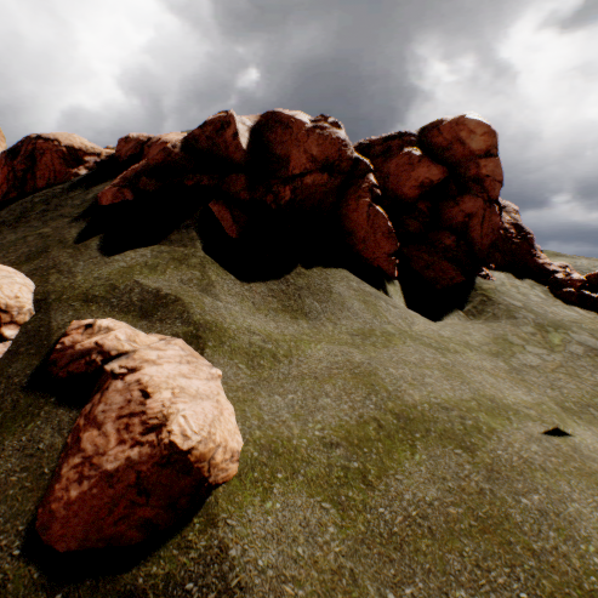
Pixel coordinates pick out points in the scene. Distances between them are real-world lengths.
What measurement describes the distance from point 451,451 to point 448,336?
6.60m

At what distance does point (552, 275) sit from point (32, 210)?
25.7m

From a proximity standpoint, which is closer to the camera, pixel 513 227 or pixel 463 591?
pixel 463 591

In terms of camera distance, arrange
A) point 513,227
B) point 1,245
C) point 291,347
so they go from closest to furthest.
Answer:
1. point 291,347
2. point 1,245
3. point 513,227

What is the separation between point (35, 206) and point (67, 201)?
1.92m

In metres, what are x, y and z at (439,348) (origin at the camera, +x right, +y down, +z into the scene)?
(4.14, 1.46, 11.95)

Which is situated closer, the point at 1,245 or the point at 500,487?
the point at 500,487

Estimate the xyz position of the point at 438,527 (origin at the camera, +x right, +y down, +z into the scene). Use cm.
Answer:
(209, 345, 619)

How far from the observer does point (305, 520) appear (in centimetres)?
560

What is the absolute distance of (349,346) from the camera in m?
10.1

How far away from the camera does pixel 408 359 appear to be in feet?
33.4

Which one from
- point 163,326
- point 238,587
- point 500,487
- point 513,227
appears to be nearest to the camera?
point 238,587

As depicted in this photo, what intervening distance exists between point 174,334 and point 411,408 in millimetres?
5241

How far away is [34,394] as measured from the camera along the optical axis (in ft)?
22.8

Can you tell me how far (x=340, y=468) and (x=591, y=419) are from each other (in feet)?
28.3

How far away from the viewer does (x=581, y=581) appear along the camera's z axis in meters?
6.02

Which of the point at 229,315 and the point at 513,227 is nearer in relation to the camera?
the point at 229,315

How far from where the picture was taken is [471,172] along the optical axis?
20.9 meters

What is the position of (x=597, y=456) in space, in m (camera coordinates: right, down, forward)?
(6.36, 3.36, 8.94)

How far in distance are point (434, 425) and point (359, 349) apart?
8.41ft

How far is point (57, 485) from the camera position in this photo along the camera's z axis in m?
5.37

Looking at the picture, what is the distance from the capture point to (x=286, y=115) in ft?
48.1

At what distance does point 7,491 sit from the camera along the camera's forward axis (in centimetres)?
547
